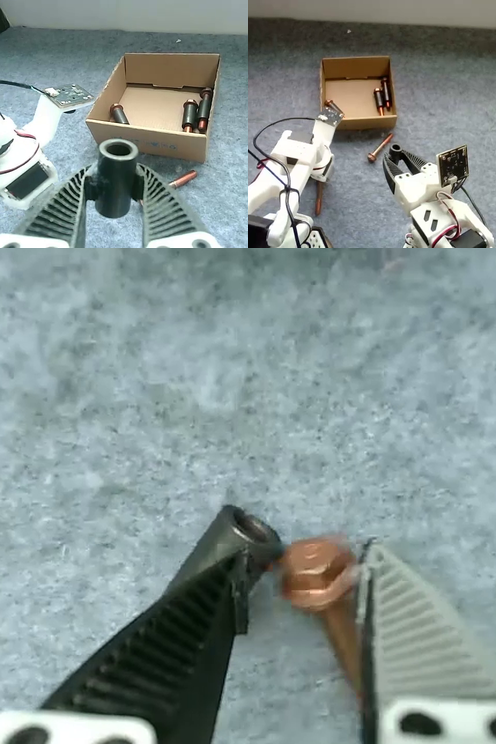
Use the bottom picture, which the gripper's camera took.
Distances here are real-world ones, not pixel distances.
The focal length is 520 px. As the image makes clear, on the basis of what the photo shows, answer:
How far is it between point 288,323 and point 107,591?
0.08 m

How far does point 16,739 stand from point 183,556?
5.4 cm

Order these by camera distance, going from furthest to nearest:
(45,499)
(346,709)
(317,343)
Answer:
(346,709), (45,499), (317,343)

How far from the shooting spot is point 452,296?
0.294 feet

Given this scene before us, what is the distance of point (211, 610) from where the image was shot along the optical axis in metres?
0.11

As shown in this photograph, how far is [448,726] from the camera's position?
0.239 feet

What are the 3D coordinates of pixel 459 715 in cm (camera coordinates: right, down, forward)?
(3.0, 3.1, 7.4)

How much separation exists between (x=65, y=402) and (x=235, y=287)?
0.04m

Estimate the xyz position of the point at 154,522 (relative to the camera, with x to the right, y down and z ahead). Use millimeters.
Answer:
(-21, 6, 118)

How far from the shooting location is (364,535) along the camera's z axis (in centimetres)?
11.6

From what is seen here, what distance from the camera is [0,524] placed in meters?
0.12

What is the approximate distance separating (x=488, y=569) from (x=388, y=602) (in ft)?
0.10

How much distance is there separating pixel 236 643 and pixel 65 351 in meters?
0.08

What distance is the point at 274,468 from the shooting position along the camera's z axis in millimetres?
109

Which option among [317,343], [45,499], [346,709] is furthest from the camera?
[346,709]

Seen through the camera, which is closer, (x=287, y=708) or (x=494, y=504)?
(x=494, y=504)

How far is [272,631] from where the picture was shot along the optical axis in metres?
0.14

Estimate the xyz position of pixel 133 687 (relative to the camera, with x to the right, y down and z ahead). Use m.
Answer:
(-0.018, 0.030, 0.085)

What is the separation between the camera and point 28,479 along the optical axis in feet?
0.37

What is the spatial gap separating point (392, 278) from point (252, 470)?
0.04 meters

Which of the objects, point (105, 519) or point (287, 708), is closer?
point (105, 519)

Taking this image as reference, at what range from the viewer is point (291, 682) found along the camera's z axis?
14.3cm

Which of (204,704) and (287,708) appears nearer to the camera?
(204,704)
